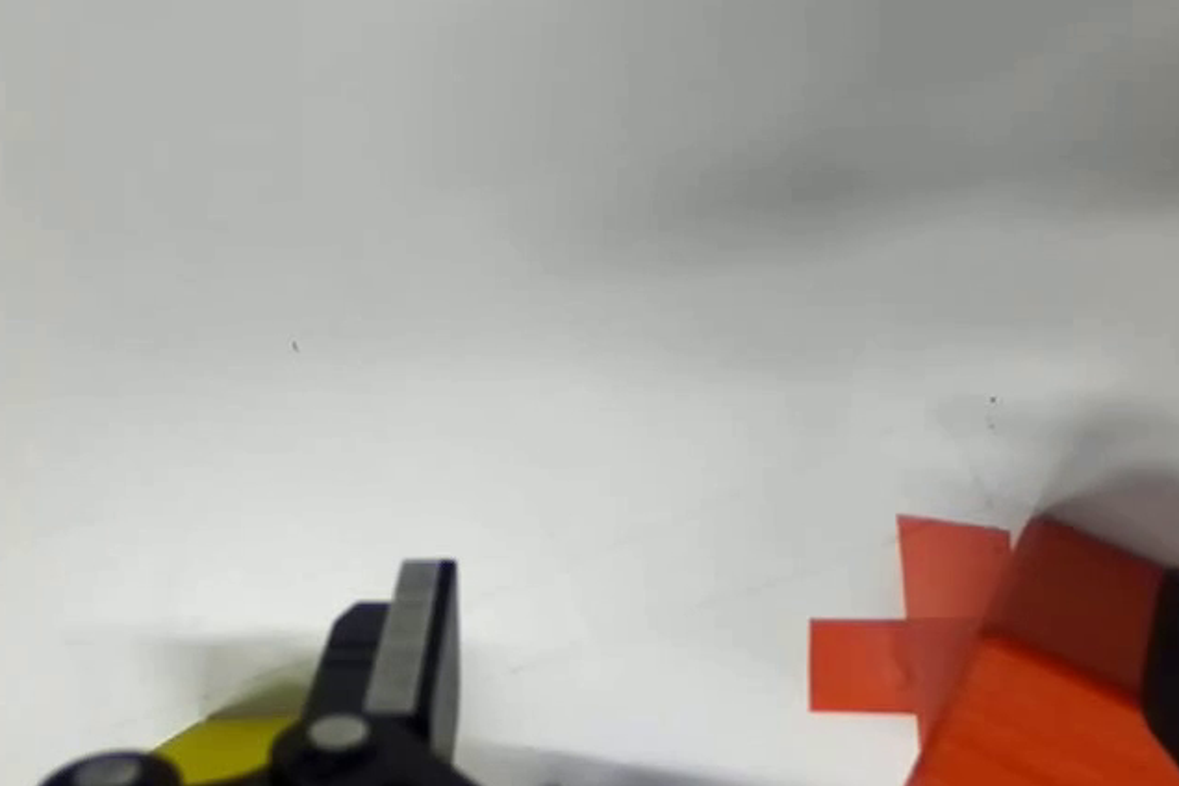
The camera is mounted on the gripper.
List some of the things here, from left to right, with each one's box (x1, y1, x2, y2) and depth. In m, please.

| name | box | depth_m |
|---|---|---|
| red wooden block | [808, 619, 916, 714] | 0.232 |
| red wooden block | [897, 515, 1012, 621] | 0.219 |
| red wooden block | [984, 515, 1162, 693] | 0.204 |

